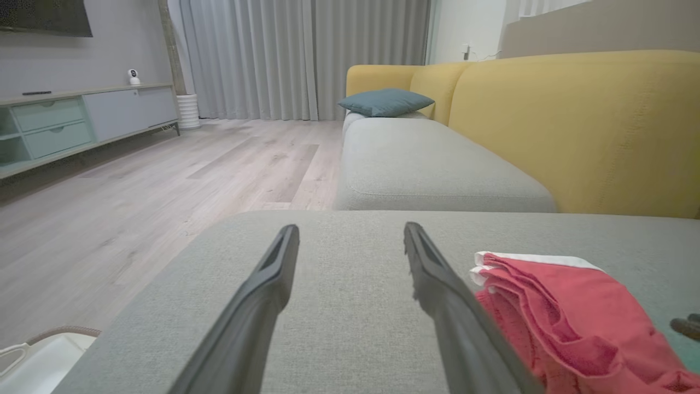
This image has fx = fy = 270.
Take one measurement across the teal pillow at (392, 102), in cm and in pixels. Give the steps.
Real size ≈ 66.1 cm
Edges: (338, 102), (434, 102)
Apparent size = 434 - 338 = 96 px
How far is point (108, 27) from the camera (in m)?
2.150
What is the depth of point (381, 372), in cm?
22.0
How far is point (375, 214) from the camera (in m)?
0.486
